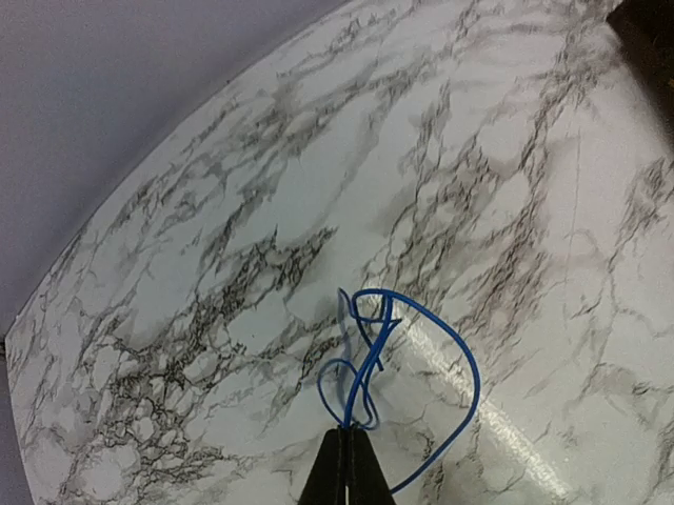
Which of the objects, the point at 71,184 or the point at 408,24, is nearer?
the point at 408,24

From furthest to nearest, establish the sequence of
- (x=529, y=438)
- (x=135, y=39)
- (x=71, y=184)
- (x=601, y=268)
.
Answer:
(x=71, y=184) → (x=135, y=39) → (x=601, y=268) → (x=529, y=438)

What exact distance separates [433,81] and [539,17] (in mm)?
201

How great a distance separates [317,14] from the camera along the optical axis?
0.47 metres

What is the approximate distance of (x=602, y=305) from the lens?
0.20 metres

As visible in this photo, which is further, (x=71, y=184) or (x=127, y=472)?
(x=71, y=184)

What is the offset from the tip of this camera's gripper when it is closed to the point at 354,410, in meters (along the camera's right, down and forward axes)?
(0.006, 0.050, 0.136)

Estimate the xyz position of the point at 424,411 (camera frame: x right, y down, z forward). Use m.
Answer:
(0.053, 0.100, 0.215)

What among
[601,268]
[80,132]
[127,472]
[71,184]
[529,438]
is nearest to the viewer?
[529,438]

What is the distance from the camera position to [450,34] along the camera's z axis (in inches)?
14.16

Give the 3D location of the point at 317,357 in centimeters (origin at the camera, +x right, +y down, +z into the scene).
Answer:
(-1.9, 7.1, 25.3)

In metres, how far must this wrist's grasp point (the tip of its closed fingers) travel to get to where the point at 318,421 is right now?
0.15

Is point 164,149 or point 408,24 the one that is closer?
point 408,24

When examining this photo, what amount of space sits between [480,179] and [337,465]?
0.25 metres

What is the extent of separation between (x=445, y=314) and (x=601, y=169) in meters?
0.18

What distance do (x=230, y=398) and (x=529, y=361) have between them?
0.733 feet

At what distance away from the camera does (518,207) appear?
0.820 ft

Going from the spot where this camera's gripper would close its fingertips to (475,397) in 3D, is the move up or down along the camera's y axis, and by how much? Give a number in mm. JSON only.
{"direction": "down", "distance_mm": 36}

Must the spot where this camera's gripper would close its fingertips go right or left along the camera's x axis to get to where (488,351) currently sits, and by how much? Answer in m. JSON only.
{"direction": "right", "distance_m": 0.095}

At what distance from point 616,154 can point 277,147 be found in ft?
1.08

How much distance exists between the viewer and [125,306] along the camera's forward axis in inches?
13.32

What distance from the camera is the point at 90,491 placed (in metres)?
0.26

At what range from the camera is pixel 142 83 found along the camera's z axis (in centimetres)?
39.8

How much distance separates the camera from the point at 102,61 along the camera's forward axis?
341 millimetres

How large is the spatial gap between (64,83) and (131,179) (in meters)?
0.17

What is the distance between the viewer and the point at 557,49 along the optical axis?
30.3cm

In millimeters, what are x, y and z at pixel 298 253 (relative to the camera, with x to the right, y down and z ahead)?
(-37, -6, 294)
